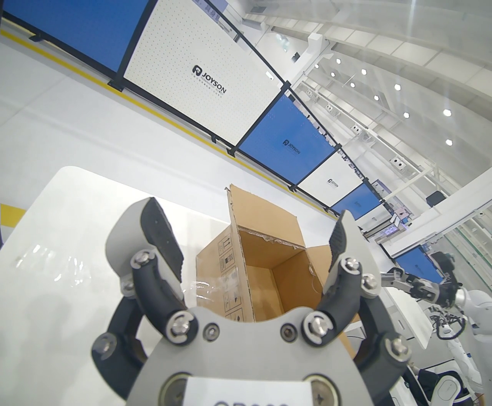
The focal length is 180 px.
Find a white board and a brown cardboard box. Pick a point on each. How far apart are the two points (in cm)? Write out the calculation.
White board: at (185, 59), depth ≈ 178.5 cm
Brown cardboard box: at (258, 271), depth ≈ 61.6 cm
Difference in the image plane ≈ 181.0 cm
Depth difference = 178.5 − 61.6 = 116.9 cm
Total distance = √(difference in the image plane² + depth difference²) = √(181.0² + 116.9²) = 215.5 cm
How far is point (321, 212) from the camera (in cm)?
393.6
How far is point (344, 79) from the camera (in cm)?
628.2
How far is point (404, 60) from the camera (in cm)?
410.3
